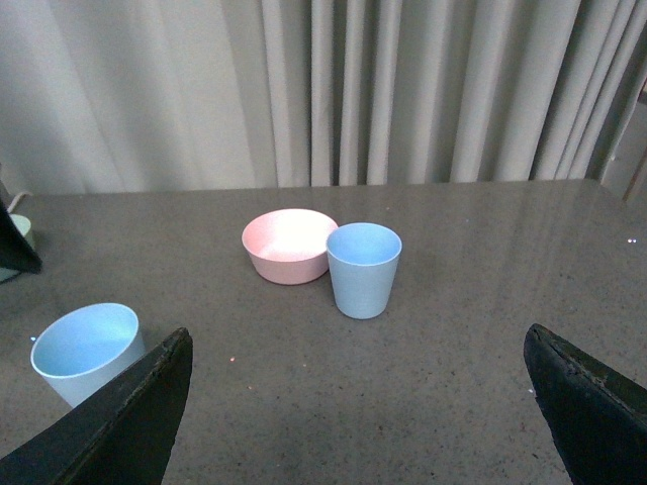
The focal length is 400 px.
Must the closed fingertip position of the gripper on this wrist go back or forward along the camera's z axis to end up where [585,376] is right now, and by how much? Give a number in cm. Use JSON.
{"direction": "back", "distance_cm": 2.2}

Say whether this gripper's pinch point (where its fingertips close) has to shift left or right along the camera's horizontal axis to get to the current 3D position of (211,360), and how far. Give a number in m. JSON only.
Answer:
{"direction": "left", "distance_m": 0.118}

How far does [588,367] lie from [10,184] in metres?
0.911

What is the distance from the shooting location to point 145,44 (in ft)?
1.951

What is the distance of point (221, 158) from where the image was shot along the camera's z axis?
0.701m

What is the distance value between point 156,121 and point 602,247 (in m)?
0.705

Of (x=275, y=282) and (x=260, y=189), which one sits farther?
(x=260, y=189)

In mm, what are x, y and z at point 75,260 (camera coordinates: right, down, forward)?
(-340, 18, 546)

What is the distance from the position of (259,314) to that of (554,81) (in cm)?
55.4

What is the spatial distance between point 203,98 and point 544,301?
1.853 ft

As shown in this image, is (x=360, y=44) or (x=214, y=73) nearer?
(x=360, y=44)

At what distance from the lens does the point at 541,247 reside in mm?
554

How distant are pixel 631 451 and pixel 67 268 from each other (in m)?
0.607

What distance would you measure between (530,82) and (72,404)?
0.711 m

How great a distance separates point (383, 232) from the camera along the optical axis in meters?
0.437

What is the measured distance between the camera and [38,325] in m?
0.441

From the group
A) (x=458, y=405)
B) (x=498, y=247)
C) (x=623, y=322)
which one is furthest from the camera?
(x=498, y=247)

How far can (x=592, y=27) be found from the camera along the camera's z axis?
0.555 metres

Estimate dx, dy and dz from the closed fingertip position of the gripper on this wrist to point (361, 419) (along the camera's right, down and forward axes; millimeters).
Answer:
(24, 124, 239)

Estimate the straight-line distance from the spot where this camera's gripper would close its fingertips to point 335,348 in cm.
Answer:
31.6

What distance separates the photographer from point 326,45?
1.881 feet

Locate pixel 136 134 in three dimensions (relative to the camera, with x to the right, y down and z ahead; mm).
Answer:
(-315, -190, 676)

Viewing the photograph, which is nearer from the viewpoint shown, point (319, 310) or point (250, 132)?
point (319, 310)

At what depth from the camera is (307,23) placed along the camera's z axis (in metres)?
0.576

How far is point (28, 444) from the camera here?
6.3 cm

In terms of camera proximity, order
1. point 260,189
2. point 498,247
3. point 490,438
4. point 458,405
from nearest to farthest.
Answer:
point 490,438, point 458,405, point 498,247, point 260,189

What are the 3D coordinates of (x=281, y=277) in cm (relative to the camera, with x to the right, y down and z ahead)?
(-5.0, 3.6, 47.8)
